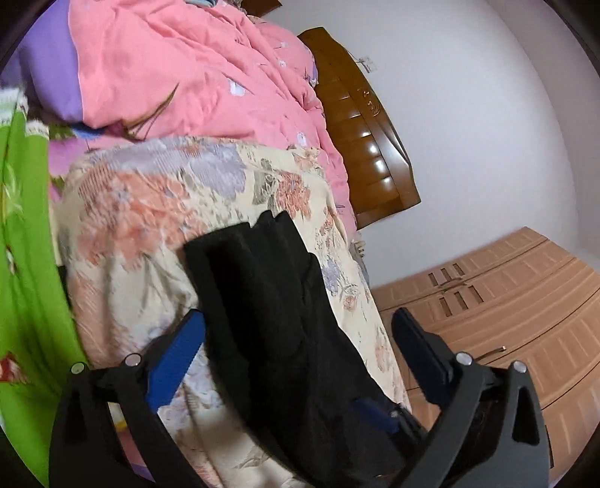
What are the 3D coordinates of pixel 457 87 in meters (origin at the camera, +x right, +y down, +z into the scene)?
(1.380, -1.398, 1.284)

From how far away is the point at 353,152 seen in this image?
157.5 cm

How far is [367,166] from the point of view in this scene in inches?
62.91

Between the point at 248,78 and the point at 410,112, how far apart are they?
1.596 m

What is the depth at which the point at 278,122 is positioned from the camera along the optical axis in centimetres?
57.9

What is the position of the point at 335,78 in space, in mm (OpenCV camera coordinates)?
(288, -1325, 1442)

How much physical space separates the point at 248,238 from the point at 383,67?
6.902ft

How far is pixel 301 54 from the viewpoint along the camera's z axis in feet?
3.616

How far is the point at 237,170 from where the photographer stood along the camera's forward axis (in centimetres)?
18.6

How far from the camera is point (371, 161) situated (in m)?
1.589

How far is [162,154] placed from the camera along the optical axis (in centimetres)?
12.1

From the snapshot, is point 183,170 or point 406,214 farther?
point 406,214

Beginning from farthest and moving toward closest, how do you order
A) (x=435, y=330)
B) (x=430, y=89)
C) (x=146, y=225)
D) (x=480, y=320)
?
(x=430, y=89) → (x=435, y=330) → (x=480, y=320) → (x=146, y=225)

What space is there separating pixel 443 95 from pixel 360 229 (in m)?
1.443

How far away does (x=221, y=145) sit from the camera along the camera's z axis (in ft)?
0.632

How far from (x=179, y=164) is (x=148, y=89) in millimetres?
173

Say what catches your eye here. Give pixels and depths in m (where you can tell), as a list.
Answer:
- black pants (269, 300): 0.123 m
- bed (123, 232): 0.087 m
- pink quilt (195, 75): 0.242 m
- cream flowered blanket (142, 210): 0.094 m
- green cloth (26, 263)

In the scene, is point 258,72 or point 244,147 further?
point 258,72
